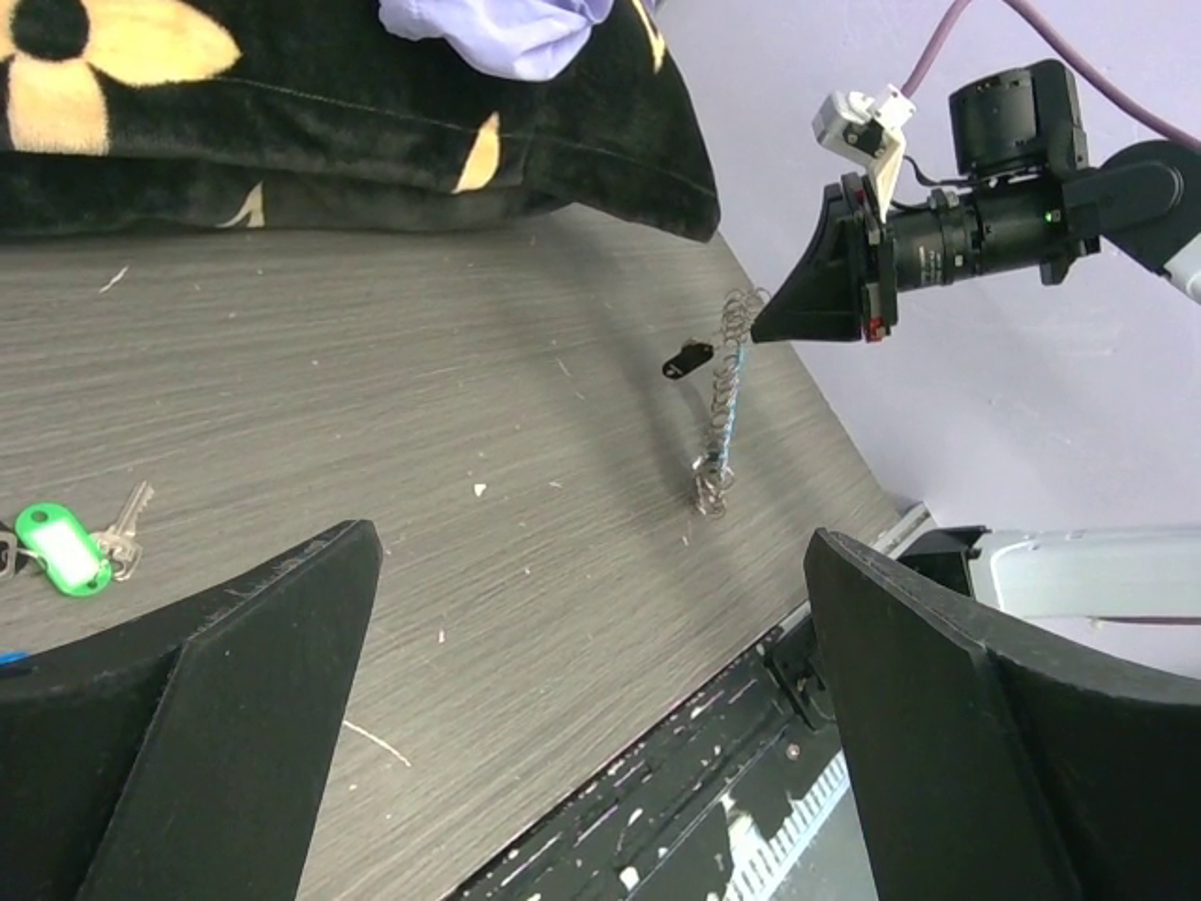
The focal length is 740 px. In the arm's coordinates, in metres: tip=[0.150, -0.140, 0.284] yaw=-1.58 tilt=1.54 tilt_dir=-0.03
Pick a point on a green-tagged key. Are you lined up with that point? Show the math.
Green-tagged key: pixel (72, 562)
Spot straight below the gripper: (239, 789)
Offset right in the image ≈ -0.099 m
Offset up in the image ≈ 0.080 m
Image right, in the arm's axes = (cos(yaw), sin(yaw)) = (cos(-1.58), sin(-1.58)) = (-0.009, -1.000)
Image up, in the arm's axes = (-sin(yaw), cos(yaw)) = (1.000, -0.009)
Move = offset right · image right + offset up · image up = -0.099 · (-0.009, -1.000) + 0.080 · (1.000, -0.009) = (0.081, 0.098) m
Target = tip + move = (0.150, -0.140) + (0.081, 0.098) = (0.231, -0.042) m
Distance to move = √(0.081² + 0.098²) = 0.127 m
Lined up (within 0.02 m)? 0.127 ≥ 0.02, so no
